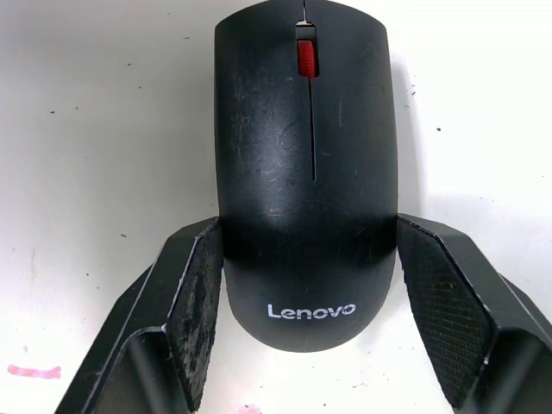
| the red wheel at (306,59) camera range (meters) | 0.096 |
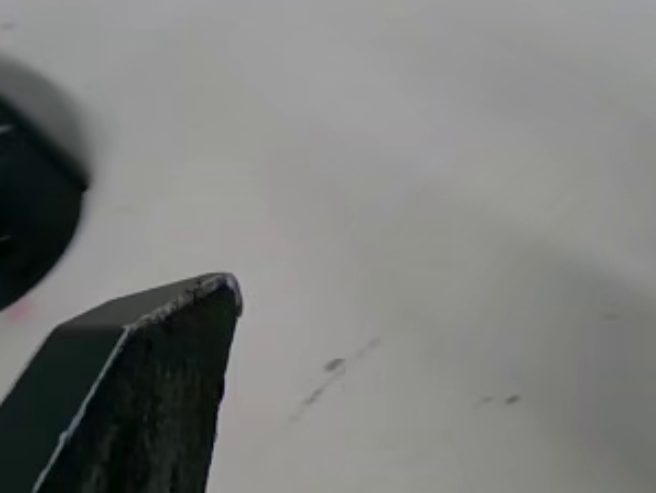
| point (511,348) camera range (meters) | 0.180 |
